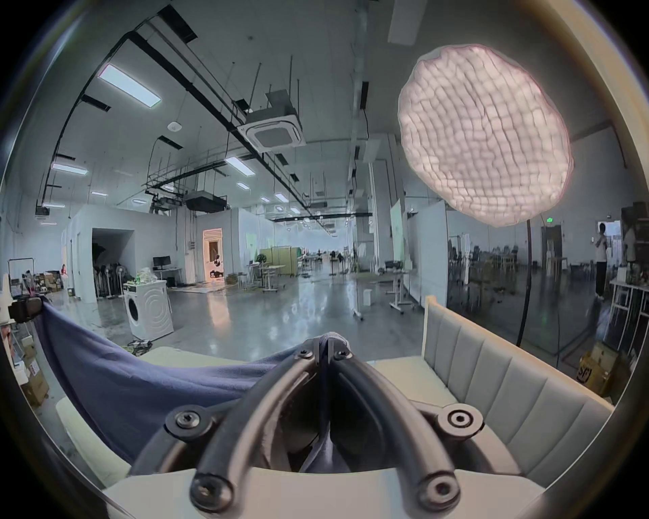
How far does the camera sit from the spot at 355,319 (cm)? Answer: 350.1 cm
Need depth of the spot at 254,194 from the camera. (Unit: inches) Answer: 276.6 in
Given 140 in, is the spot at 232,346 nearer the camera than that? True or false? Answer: true
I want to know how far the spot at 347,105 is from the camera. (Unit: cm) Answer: 376.7 cm
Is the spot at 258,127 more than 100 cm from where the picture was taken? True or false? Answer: true
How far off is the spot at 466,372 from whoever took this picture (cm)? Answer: 52.1 cm
